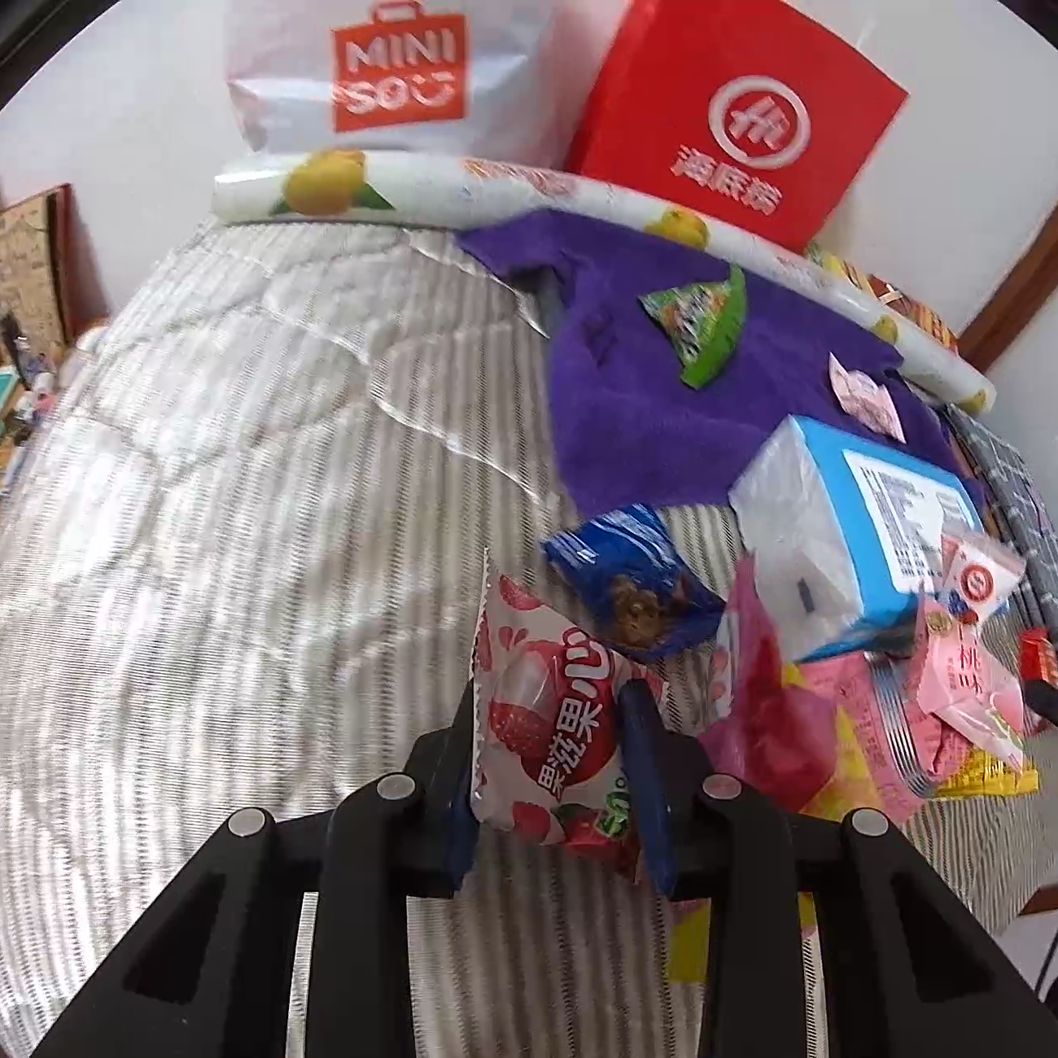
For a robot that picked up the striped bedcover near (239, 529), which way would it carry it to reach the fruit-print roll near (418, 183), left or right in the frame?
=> Right.
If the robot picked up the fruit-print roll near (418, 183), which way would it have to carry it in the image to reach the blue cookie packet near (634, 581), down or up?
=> Down.
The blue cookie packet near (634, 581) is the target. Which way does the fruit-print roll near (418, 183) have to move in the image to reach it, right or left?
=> Right.
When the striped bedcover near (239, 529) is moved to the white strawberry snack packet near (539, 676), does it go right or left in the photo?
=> Right.
